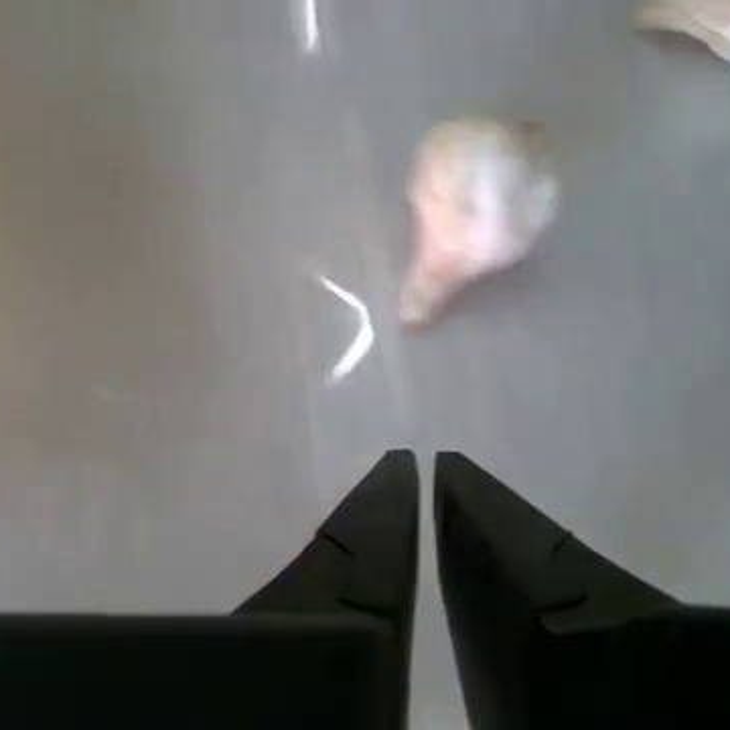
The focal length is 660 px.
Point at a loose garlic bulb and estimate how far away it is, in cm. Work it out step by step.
Position in the image: (469, 197)
Edges: (414, 218), (543, 229)
Span in pixels = √((543 - 414)² + (229 - 218)²) = 129 px
Physical span ≈ 3.7 cm
Depth = focal length · physical span / span in pixels = 660 · 3.7 / 129 = 18.9 cm
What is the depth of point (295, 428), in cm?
19.7
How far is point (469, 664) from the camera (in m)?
0.082
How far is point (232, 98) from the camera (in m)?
0.232
